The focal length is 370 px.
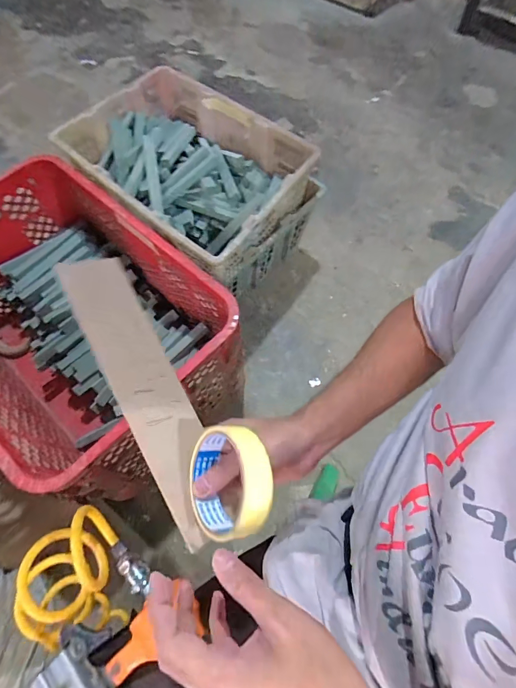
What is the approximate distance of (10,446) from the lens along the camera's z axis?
554 mm

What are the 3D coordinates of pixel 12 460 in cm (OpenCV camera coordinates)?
(-34.7, 16.4, 52.4)

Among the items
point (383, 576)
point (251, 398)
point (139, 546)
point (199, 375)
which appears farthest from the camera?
point (251, 398)

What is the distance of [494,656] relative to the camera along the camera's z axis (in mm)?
205

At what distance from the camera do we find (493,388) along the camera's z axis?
0.221 metres

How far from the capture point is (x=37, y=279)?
850 millimetres

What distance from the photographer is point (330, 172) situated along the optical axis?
1.189 meters

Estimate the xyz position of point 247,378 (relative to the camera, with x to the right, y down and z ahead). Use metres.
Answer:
(-0.025, 0.082, 0.884)

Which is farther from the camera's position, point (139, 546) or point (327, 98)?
point (327, 98)

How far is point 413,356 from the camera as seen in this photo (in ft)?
1.293

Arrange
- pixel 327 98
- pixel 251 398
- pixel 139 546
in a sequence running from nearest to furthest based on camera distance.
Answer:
pixel 139 546 → pixel 251 398 → pixel 327 98

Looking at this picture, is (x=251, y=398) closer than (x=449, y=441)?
No

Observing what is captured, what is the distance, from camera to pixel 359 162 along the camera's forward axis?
4.089 feet

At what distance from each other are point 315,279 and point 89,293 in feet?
2.415

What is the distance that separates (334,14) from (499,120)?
866mm

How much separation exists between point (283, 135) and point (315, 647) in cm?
87.5

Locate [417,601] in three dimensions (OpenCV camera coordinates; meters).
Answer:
(0.110, 0.178, 0.256)

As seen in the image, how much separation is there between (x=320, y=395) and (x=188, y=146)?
0.750 metres

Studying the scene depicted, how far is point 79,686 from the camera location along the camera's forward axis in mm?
319

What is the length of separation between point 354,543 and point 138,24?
198.3 centimetres

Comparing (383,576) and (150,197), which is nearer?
(383,576)

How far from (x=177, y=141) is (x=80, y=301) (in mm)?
681

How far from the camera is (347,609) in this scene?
332mm
